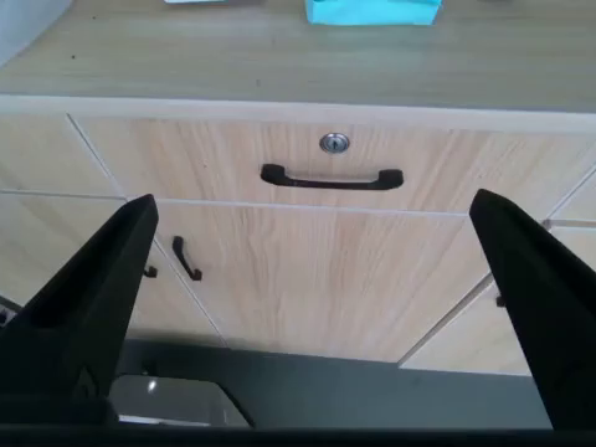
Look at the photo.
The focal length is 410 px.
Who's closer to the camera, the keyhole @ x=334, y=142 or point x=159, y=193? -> keyhole @ x=334, y=142
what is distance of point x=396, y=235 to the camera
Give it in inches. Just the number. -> 17.9
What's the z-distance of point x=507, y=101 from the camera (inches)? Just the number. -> 11.9
